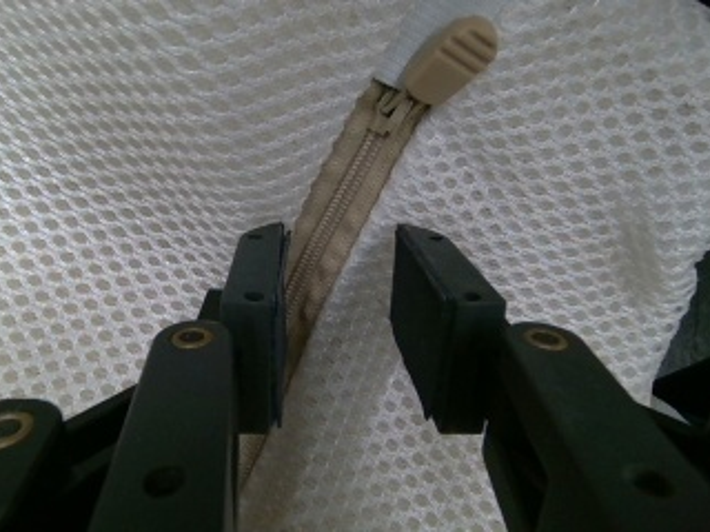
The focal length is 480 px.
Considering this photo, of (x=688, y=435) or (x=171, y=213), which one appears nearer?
(x=688, y=435)

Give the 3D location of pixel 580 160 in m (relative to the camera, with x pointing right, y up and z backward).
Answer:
(0.051, 0.024, -0.116)

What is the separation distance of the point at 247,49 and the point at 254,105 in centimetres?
1.2

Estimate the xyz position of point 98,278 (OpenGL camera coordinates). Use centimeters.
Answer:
(-5.6, -0.3, -10.0)

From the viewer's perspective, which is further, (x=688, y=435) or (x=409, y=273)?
(x=409, y=273)

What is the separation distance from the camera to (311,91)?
107 mm

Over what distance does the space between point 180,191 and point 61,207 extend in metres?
0.025

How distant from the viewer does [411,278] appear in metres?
0.092

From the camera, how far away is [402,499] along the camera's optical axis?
115 mm

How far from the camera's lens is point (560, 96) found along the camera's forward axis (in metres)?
0.113

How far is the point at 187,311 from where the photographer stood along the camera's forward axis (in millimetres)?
104

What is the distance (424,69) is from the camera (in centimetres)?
10.3

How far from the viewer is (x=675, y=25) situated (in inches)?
5.32

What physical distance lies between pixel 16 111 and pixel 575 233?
133mm

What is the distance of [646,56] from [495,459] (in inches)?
4.09

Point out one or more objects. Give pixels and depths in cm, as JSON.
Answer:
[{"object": "zipper", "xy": [327, 222], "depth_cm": 10.8}]

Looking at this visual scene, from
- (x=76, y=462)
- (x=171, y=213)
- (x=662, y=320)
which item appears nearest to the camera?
(x=76, y=462)

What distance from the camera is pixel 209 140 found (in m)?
0.105
